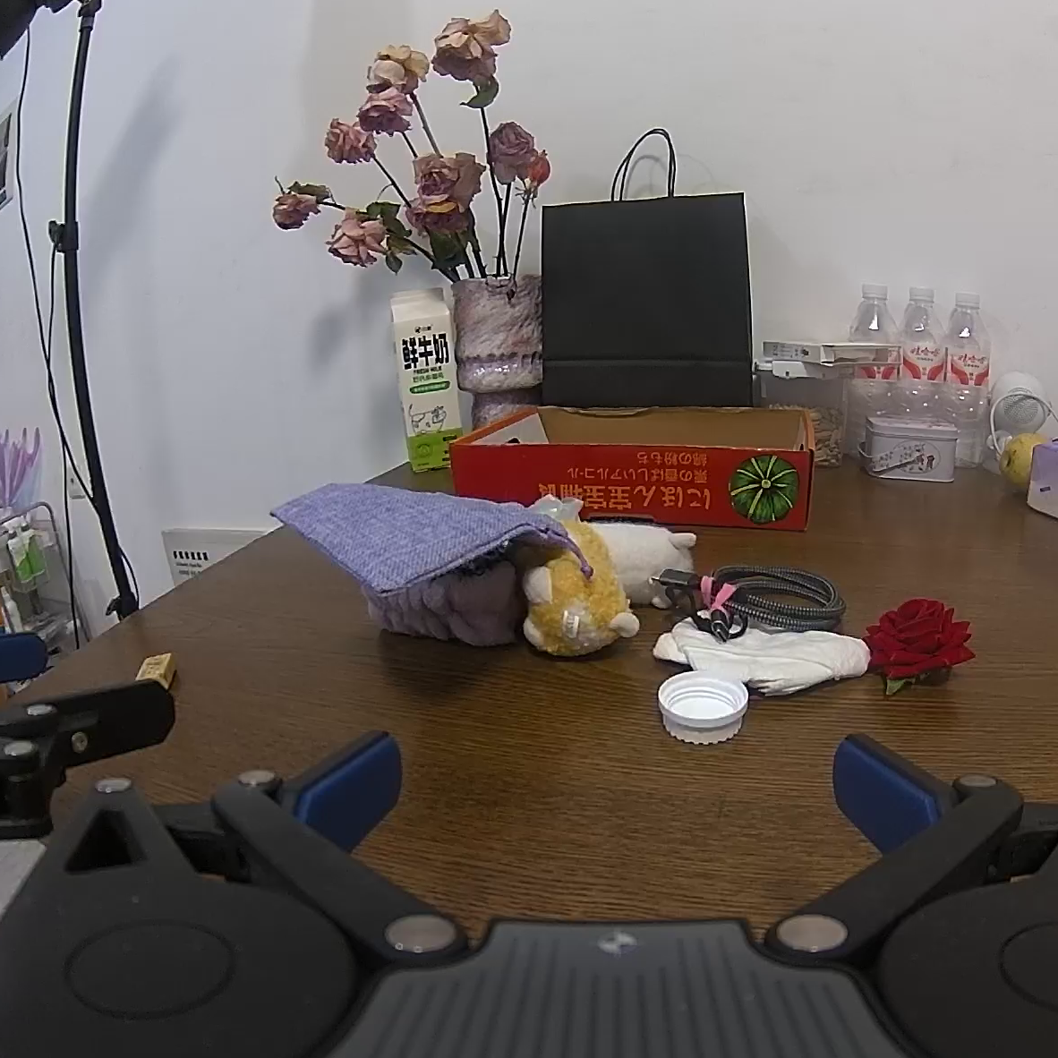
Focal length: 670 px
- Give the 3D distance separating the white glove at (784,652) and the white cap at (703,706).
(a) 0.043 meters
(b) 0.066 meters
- b
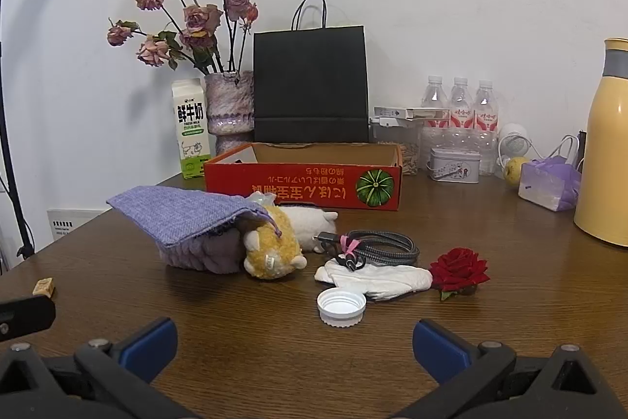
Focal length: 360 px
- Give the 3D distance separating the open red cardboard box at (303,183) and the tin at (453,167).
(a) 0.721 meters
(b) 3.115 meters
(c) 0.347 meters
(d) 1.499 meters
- c
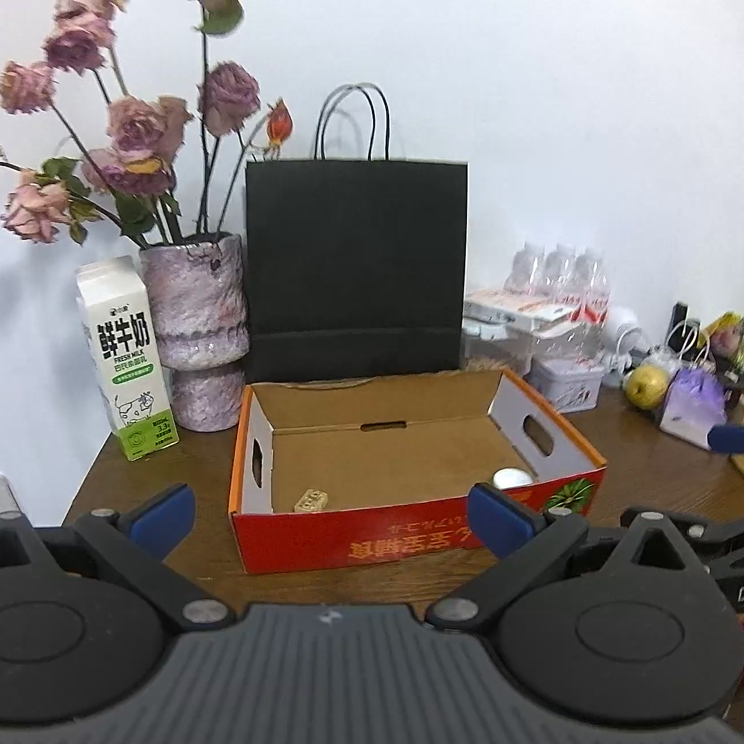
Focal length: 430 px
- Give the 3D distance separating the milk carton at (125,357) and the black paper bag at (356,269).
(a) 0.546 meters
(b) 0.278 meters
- b
